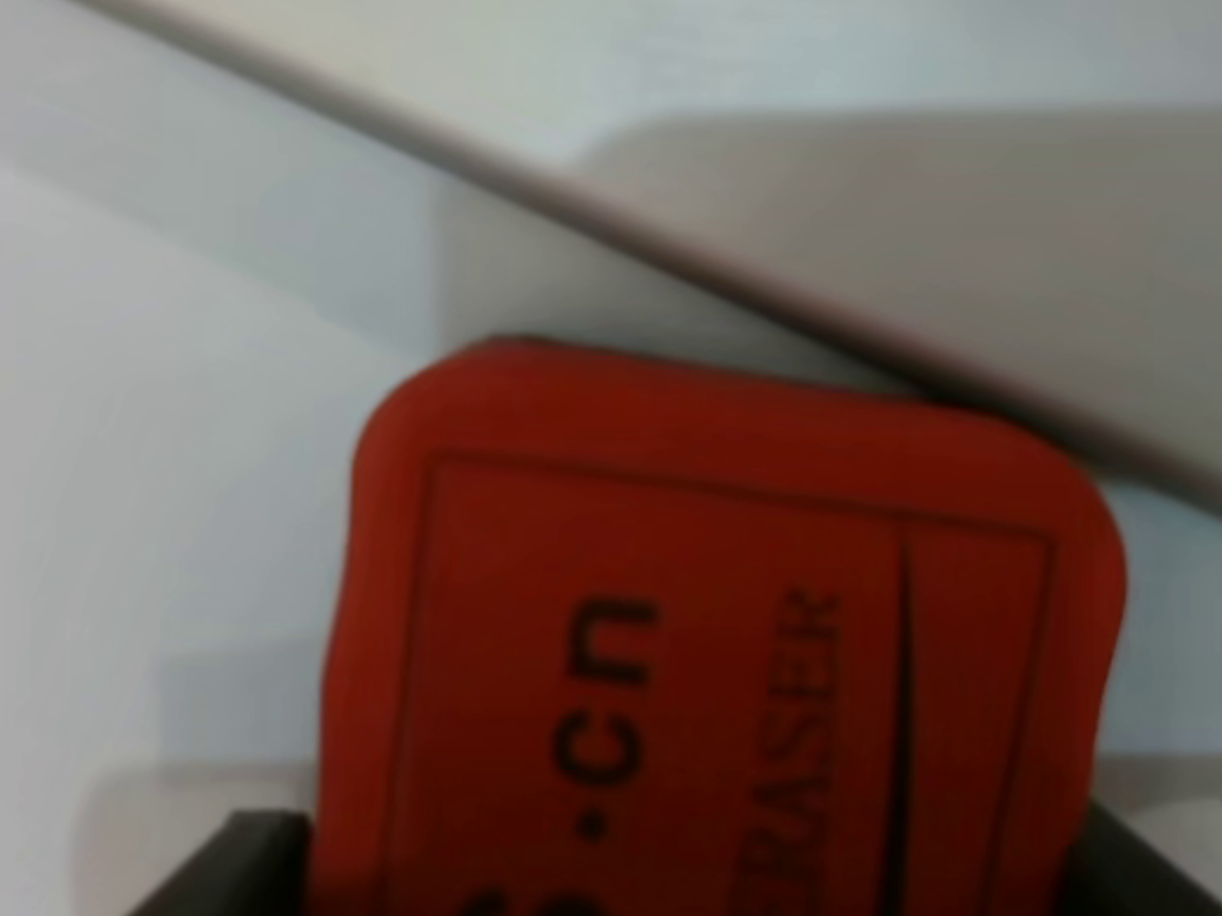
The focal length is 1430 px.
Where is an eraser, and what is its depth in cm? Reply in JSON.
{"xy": [712, 721], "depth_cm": 10.2}
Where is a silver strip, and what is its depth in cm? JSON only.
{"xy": [853, 321], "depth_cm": 11.9}
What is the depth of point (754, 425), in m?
0.10
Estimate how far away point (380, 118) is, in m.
0.12
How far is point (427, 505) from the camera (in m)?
0.10
